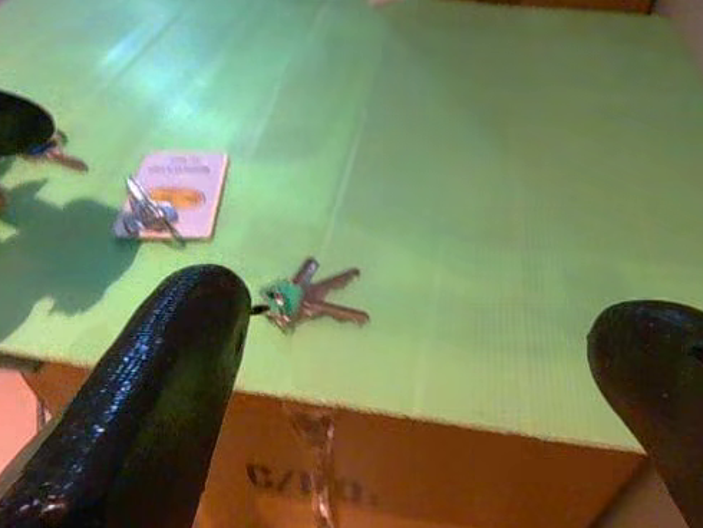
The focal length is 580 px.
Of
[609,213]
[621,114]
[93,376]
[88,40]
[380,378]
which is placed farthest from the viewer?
[88,40]

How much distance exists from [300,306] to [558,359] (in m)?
0.120

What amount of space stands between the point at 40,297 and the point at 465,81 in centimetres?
31.4

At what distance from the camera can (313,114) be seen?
39.7 cm

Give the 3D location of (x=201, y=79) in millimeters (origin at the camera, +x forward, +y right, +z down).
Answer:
(431, -109, -135)

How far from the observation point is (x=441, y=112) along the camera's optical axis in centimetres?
39.8

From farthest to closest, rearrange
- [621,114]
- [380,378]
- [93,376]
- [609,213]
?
[621,114] → [609,213] → [380,378] → [93,376]

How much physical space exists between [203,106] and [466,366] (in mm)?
263

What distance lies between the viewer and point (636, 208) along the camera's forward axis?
0.323 metres

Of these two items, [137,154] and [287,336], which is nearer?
[287,336]

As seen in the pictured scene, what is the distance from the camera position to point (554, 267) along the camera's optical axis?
29.0 cm

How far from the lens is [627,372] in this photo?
0.091 metres

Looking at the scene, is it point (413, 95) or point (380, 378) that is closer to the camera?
point (380, 378)

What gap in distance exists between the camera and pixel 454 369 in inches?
9.84

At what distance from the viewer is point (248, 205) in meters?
0.328

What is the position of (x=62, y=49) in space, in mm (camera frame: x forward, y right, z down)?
(470, -227, -169)

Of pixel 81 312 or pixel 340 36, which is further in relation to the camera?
pixel 340 36

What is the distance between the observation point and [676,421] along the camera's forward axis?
0.261ft

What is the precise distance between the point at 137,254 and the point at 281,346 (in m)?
0.098

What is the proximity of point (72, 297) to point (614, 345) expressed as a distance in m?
0.259

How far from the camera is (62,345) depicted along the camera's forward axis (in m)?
0.265

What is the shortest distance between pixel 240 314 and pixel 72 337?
0.200 metres

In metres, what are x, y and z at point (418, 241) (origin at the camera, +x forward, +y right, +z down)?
(0.306, 0.035, -0.012)
